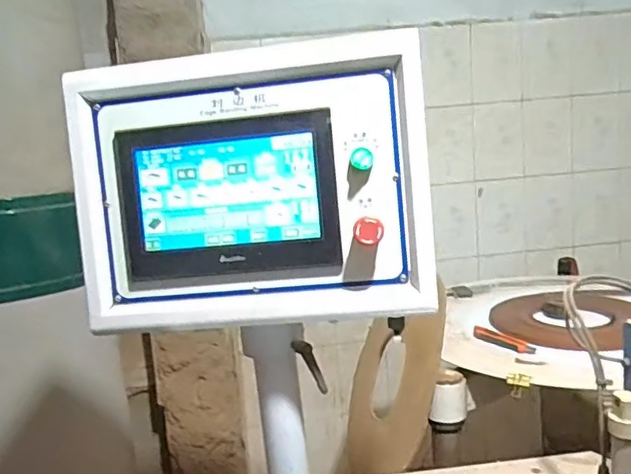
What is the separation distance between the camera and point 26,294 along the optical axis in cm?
143.8

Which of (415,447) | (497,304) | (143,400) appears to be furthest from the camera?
(143,400)

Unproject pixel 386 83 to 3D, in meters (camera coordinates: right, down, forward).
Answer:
(0.084, -0.183, 0.663)

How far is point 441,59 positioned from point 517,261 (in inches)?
35.78

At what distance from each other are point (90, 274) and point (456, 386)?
0.722 metres

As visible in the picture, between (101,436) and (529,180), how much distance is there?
6.311 feet

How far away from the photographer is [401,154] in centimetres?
66.6

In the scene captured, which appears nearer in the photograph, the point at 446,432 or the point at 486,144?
the point at 446,432

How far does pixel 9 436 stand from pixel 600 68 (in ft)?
8.251

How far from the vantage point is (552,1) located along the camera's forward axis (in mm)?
2302

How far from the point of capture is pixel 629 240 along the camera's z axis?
7.713 feet

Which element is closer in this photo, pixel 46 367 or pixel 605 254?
pixel 46 367

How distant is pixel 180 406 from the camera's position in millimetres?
1995

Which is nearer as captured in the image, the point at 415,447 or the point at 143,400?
the point at 415,447

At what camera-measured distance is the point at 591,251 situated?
2.392 metres

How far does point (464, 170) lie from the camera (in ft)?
7.648

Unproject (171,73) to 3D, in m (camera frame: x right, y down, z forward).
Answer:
(-0.168, -0.190, 0.641)

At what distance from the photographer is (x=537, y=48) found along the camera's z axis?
226.7cm

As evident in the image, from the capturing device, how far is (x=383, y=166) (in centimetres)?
67.3

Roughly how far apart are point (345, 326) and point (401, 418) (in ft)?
3.603

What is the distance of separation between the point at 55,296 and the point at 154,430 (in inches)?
30.54

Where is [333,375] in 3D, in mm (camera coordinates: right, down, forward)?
(72, 575, 2316)

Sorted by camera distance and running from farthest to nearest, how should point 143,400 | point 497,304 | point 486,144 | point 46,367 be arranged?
point 486,144, point 143,400, point 46,367, point 497,304
